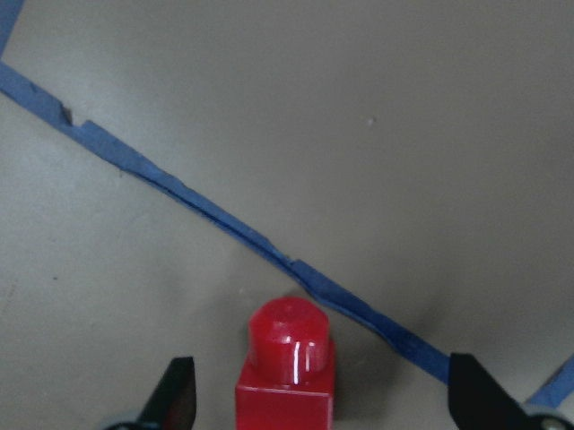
Prompt: Tell me: pixel (458, 157) or pixel (45, 409), which is nearer the camera?
Response: Pixel (458, 157)

Prompt: Pixel (542, 104) vs pixel (437, 389), which is nearer the lens?
Response: Pixel (542, 104)

Prompt: Which is farther out, pixel (559, 289) or pixel (30, 399)?
Response: Pixel (30, 399)

Prompt: I want to know how far pixel (16, 212) is from the camera.
Response: 6.2in

Prompt: Estimate the distance that separates pixel (559, 289) and pixel (16, 212).
Response: 7.8in

